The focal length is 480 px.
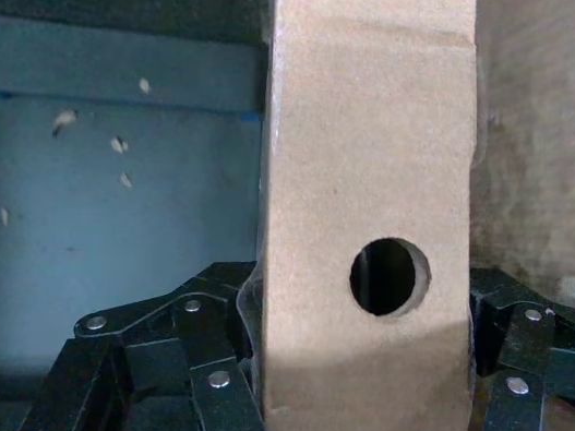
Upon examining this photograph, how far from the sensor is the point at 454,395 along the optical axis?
0.112 meters

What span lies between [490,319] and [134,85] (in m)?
0.240

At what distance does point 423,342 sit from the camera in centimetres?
11.2

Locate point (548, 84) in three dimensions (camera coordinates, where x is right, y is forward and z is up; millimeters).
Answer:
(79, 139, 40)

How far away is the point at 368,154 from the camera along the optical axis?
4.46 inches

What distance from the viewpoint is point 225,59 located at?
0.290 m

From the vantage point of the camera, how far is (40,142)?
11.51 inches

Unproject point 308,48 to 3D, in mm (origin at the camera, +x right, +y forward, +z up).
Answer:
(5, 114, 40)

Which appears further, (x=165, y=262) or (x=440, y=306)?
(x=165, y=262)

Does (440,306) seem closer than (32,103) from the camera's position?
Yes

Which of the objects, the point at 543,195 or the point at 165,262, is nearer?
the point at 543,195

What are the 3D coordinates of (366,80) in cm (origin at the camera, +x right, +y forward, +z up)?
(1.9, 11.4, 3.2)

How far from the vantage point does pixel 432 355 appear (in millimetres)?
112

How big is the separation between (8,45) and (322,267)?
9.73 inches

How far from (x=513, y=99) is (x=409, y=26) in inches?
2.26

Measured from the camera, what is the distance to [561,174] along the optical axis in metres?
0.132

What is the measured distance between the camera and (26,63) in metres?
0.273

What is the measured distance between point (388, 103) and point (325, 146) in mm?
19

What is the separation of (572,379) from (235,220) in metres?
0.232

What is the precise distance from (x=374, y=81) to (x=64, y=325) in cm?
26.0

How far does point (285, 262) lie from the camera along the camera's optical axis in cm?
11.0
